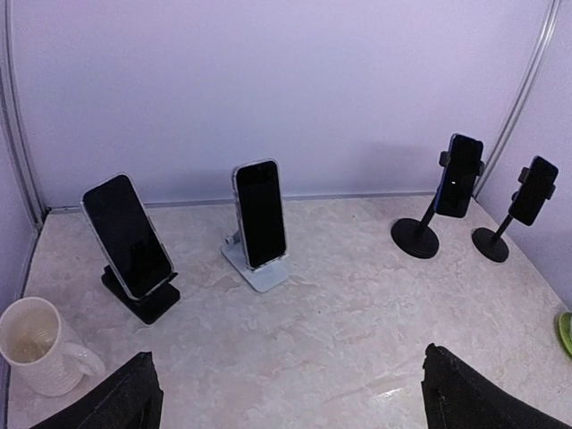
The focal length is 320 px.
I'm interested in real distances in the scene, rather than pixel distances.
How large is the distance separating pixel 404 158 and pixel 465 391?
2.401 feet

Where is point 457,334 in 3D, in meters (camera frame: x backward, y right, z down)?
(-0.461, 0.292, 0.205)

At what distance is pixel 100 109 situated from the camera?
0.440 metres

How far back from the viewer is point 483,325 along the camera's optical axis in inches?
18.99

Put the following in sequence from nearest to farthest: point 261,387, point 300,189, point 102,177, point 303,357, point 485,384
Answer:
1. point 485,384
2. point 261,387
3. point 303,357
4. point 102,177
5. point 300,189

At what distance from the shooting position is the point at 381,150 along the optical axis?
693 mm

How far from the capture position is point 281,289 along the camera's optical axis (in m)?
0.480

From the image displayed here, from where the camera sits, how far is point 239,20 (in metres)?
0.425

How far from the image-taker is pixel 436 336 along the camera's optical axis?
0.454 metres

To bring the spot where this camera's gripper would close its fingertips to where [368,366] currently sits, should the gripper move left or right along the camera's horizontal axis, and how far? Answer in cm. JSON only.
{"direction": "right", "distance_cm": 11.3}

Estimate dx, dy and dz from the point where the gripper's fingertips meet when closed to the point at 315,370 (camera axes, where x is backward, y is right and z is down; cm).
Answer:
(-28.9, 3.7, 15.5)

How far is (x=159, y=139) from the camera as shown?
1.689ft

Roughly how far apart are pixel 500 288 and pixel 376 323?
343 mm

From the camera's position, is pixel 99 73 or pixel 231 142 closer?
pixel 99 73

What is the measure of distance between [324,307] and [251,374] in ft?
0.519

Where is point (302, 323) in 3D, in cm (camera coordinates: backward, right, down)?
(-44.0, 2.3, 15.7)

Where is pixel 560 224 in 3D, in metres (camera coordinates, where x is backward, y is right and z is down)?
(-0.636, 0.751, 0.027)

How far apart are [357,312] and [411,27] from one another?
1.752 feet

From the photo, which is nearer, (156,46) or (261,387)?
(261,387)

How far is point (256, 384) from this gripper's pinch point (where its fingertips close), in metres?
0.308

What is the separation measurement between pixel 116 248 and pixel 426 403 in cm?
35.3

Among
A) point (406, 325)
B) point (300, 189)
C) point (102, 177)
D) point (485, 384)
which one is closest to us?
point (485, 384)

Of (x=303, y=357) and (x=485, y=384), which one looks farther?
(x=303, y=357)

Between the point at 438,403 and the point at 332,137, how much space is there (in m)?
0.592

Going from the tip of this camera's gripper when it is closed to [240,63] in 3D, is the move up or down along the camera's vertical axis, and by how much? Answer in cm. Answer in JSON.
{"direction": "up", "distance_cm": 29.9}

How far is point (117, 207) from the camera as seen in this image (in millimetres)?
339

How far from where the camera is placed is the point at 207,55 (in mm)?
448
